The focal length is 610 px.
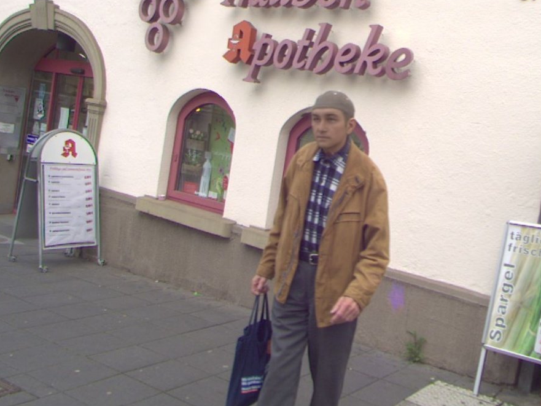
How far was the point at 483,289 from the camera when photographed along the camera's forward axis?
437cm

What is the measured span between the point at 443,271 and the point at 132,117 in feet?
13.5

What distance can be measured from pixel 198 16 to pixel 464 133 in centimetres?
331

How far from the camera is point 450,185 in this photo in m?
4.57

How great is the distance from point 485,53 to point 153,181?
3.93m

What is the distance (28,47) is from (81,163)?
3033 millimetres

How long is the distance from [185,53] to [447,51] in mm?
3087

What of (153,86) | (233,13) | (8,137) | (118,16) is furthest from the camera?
(8,137)

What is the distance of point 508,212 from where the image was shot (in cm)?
425

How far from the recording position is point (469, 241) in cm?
446

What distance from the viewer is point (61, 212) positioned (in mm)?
7009

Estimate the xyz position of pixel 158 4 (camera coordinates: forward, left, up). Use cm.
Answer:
(673, 117, 205)

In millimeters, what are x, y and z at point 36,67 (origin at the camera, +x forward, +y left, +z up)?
(9606, 3378, 1934)

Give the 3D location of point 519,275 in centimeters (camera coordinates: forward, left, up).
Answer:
(401, -172, -49)

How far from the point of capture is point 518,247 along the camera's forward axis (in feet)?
13.3

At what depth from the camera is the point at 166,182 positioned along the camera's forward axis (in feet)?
22.6

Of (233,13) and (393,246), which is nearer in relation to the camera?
(393,246)

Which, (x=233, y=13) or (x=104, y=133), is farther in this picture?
(x=104, y=133)

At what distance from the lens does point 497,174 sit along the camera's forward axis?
4306 mm

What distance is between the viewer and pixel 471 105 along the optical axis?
4449 mm

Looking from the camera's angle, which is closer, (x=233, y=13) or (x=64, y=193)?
(x=233, y=13)

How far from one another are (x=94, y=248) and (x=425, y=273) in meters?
4.21

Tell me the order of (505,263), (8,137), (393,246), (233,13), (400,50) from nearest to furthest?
1. (393,246)
2. (505,263)
3. (400,50)
4. (233,13)
5. (8,137)
